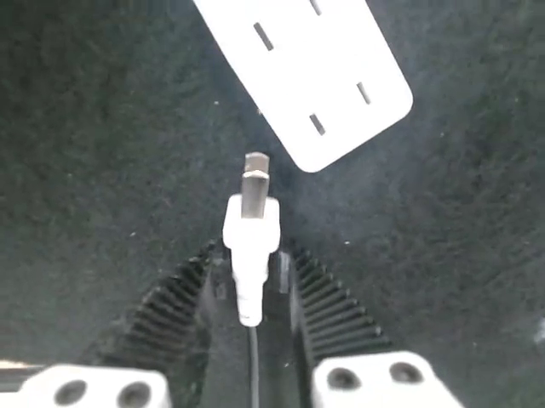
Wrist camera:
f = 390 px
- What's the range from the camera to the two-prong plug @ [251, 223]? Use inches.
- 4.1 in
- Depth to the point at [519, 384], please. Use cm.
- 15.1 cm
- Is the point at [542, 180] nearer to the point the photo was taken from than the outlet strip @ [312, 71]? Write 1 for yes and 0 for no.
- 0
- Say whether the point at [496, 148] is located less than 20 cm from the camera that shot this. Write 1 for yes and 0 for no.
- 1
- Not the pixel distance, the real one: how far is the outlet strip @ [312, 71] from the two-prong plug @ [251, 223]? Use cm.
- 4.3 cm
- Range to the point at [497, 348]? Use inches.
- 5.6 in
